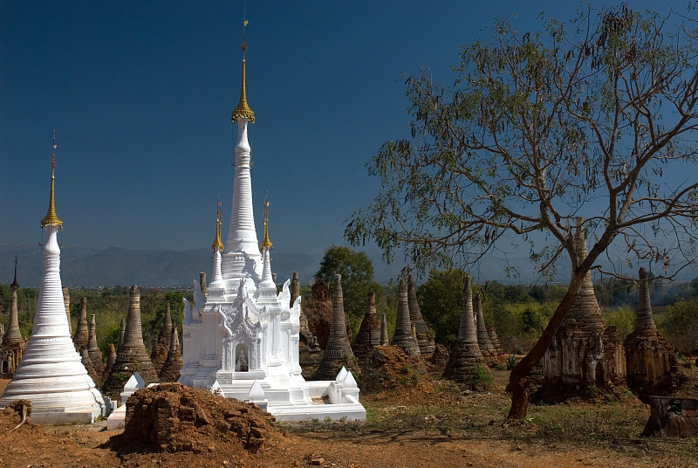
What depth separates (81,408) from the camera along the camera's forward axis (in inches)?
727

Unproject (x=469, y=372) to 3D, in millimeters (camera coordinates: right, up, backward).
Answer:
(4400, -5035, -23969)

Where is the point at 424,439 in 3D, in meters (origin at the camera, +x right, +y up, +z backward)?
(1.48, -4.03, -12.91)

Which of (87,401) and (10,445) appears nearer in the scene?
(10,445)

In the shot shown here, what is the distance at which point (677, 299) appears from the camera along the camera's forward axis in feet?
178

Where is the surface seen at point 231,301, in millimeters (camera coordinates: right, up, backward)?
(-3735, -2152, -20953)

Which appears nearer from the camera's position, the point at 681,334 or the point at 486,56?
the point at 486,56

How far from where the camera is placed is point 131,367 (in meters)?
23.6

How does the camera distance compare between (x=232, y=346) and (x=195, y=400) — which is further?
(x=232, y=346)

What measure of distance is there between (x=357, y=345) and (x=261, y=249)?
877cm

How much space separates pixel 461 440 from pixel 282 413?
694 centimetres

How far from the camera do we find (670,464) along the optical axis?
10266 mm

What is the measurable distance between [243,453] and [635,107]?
9901mm

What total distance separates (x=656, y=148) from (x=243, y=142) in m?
13.6

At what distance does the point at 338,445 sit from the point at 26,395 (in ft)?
36.1

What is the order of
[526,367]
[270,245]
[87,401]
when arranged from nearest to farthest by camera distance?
1. [526,367]
2. [87,401]
3. [270,245]

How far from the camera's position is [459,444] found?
40.2ft

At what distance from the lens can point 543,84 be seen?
46.2 feet

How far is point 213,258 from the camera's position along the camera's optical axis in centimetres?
2189

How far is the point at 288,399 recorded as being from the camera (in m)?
19.1

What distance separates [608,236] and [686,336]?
102 feet

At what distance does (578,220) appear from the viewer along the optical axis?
57.9 feet

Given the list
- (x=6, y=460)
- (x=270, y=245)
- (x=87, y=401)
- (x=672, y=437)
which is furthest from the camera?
(x=270, y=245)
